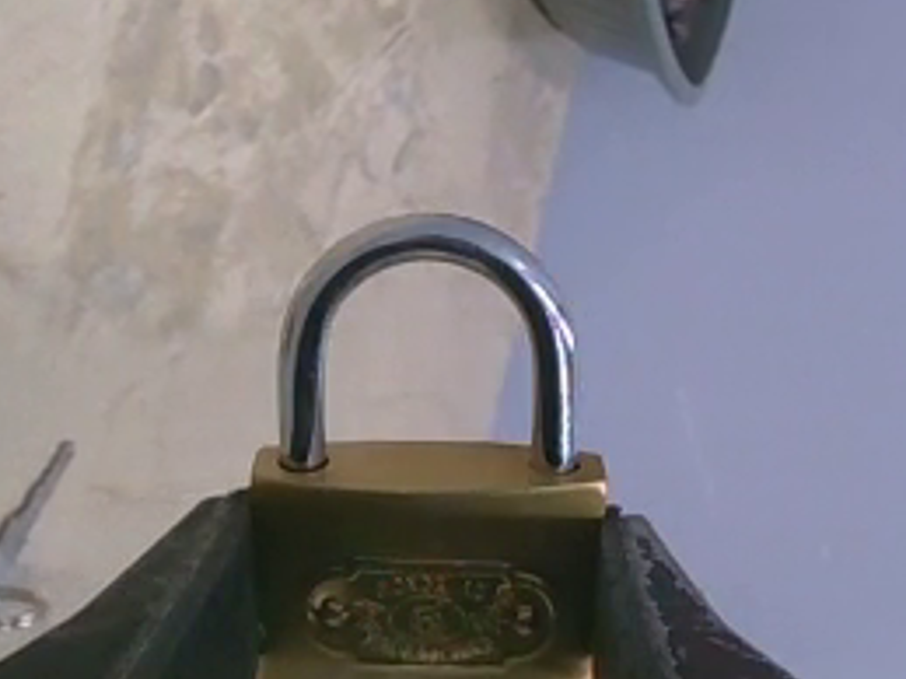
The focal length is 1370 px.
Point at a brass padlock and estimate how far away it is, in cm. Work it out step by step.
Location: (425, 565)
Edge pixels: (253, 483), (603, 483)
Apparent size = 603 − 253 = 350 px
Actual size ≈ 3.6 cm
Distance = focal length × actual size ÷ apparent size = 1370 × 3.6 ÷ 350 = 14.1 cm
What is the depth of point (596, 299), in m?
0.71
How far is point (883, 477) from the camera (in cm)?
67.3
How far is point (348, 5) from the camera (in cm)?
38.9
